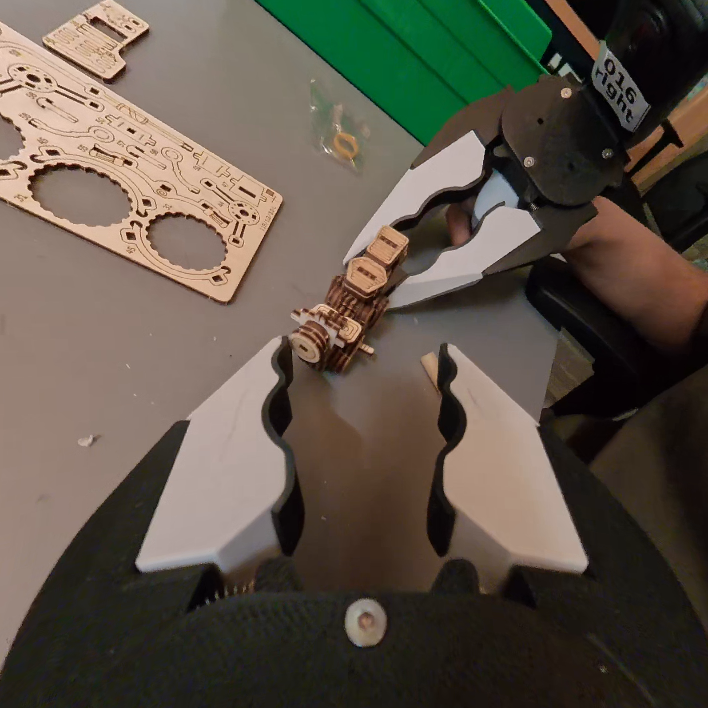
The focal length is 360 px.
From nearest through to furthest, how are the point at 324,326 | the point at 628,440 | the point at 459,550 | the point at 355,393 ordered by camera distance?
the point at 459,550 → the point at 324,326 → the point at 355,393 → the point at 628,440

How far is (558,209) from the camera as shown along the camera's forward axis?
7.89 inches

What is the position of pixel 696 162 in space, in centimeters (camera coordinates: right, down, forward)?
(163.6, -89.8, 168.9)

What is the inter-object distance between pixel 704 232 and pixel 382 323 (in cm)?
212.9

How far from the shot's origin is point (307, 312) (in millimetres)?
152

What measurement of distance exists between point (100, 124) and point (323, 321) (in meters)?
0.146

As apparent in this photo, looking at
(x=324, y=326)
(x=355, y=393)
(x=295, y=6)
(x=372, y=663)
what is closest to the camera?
(x=372, y=663)

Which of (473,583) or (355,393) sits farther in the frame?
(355,393)

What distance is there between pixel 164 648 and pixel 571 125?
26.5 centimetres

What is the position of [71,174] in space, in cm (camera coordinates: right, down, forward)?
(-12.0, -7.5, 16.7)

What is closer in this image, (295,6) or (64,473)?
(64,473)

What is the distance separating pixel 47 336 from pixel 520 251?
0.715ft

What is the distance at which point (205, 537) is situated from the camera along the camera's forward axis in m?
0.064

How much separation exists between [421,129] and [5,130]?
30.5 centimetres

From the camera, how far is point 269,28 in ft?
1.032

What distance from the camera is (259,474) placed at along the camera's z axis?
0.077m

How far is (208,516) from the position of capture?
68mm

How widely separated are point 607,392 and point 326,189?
1.093ft

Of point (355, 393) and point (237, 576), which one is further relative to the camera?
point (355, 393)

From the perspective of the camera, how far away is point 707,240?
319.2cm

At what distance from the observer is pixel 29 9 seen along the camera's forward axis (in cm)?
20.0

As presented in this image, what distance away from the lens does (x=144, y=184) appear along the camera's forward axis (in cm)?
18.0

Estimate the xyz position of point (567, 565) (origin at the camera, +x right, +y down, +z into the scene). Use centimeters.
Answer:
(3.7, 3.6, 5.7)
